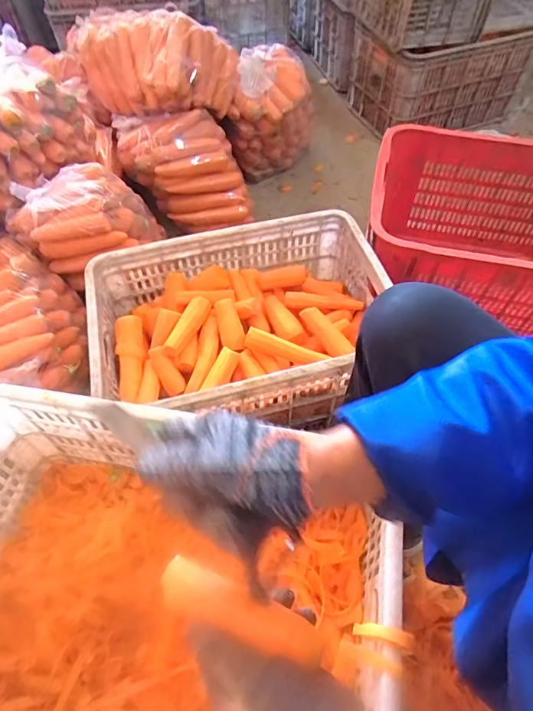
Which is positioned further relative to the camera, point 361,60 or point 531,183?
point 361,60

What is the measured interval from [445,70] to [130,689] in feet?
6.229

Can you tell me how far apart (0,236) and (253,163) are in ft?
2.631

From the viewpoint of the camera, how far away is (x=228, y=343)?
2.793ft

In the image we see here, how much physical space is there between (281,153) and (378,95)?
53.5 centimetres

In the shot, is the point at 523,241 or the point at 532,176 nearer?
the point at 532,176

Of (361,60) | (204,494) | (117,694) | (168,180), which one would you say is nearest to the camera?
(204,494)

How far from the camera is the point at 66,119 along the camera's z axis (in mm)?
1057

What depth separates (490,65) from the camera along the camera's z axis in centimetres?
161.4

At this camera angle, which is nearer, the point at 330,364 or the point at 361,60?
the point at 330,364

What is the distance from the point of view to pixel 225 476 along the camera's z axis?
1.008 ft

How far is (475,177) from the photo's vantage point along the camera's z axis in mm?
1154

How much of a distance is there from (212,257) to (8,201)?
50.9cm

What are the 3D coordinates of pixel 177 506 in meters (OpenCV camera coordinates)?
(-0.063, 0.107, 0.319)

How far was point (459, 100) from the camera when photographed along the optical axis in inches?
65.30

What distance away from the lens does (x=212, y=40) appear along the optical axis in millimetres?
1194

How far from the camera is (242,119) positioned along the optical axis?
136.6 cm

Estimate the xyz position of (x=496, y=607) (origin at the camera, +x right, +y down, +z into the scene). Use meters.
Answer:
(0.191, 0.209, 0.374)

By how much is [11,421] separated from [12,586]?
9.88 inches

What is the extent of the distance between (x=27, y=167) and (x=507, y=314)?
43.13 inches

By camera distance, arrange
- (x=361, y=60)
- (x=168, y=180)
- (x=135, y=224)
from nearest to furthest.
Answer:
(x=135, y=224), (x=168, y=180), (x=361, y=60)

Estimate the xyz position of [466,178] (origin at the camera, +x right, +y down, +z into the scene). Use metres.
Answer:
(0.517, -0.455, 1.163)

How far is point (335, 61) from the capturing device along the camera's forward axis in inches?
79.11
